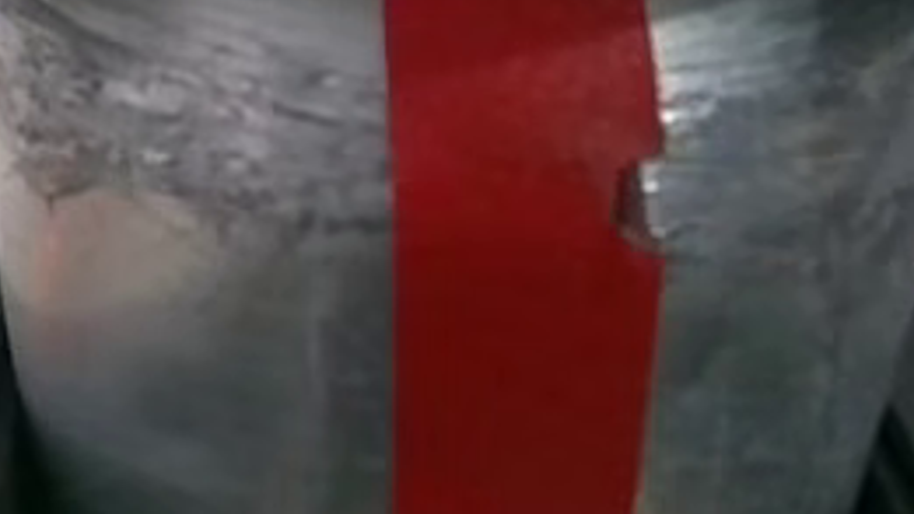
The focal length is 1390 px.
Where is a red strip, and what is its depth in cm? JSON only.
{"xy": [527, 113], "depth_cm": 5.4}
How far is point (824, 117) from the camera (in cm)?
5.7
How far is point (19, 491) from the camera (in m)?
0.066
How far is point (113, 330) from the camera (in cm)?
6.0
